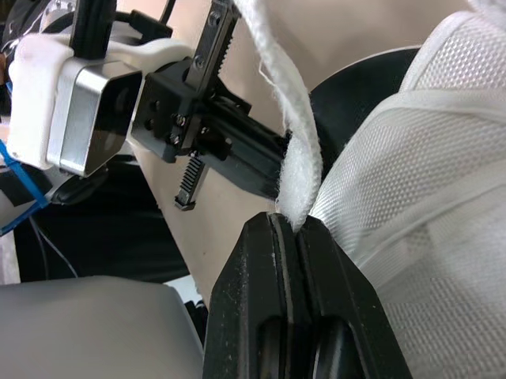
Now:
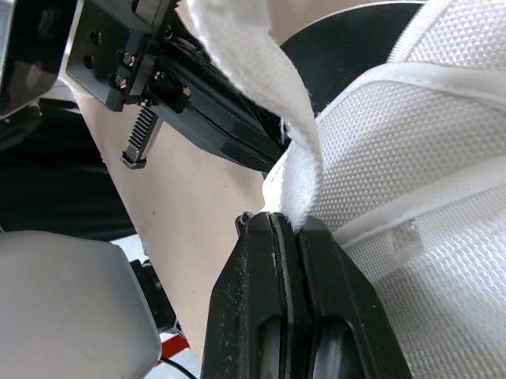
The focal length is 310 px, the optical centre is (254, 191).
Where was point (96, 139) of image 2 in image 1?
[153, 188]
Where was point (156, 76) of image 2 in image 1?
[203, 131]
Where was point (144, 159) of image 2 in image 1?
[193, 202]
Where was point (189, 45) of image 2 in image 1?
[229, 102]
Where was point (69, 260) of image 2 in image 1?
[130, 301]
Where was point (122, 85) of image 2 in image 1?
[176, 141]
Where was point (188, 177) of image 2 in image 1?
[234, 217]
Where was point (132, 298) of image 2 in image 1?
[187, 339]
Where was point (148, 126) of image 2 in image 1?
[196, 173]
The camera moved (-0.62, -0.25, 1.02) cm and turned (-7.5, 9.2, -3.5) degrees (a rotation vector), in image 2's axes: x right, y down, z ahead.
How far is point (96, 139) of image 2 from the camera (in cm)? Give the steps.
In image 1: (153, 188)
Lens distortion: small
Without the rotation = (153, 188) rotated by (7.5, -9.2, 3.5) degrees = (94, 137)
Disparity in x = 94 - 96 = -2 px, too small to triangulate
Estimated depth ≈ 33.4 cm
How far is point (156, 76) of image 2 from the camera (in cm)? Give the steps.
In image 1: (203, 131)
Lens distortion: small
Without the rotation = (203, 131) rotated by (7.5, -9.2, 3.5) degrees = (153, 79)
Disparity in x = 153 - 156 = -3 px, too small to triangulate
Estimated depth ≈ 13.1 cm
